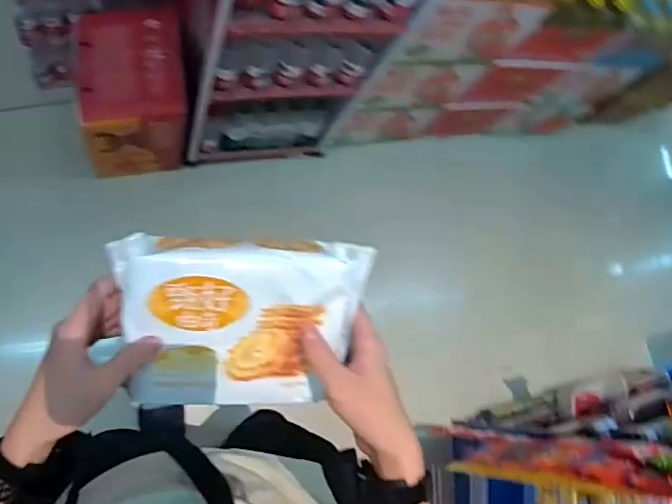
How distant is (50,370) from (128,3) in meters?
1.00

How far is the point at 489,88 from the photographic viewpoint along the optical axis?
1453 mm

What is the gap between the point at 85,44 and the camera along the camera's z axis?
1.15 meters

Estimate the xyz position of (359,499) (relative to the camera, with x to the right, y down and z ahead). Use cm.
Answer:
(2.2, 21.3, 48.9)

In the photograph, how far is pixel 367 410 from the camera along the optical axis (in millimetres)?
464

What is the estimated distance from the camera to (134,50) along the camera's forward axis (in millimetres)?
1155

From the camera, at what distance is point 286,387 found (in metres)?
0.50

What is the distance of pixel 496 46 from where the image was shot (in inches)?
47.84

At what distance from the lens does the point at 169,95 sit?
1.18 metres

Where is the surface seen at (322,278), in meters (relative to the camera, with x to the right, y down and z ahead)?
(-0.010, 0.020, 0.463)

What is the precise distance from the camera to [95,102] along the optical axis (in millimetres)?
1145

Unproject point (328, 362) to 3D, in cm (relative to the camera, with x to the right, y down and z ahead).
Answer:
(-0.6, 8.8, 47.5)

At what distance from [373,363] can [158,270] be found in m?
0.18

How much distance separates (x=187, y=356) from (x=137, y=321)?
51mm

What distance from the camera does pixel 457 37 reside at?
112.3 cm
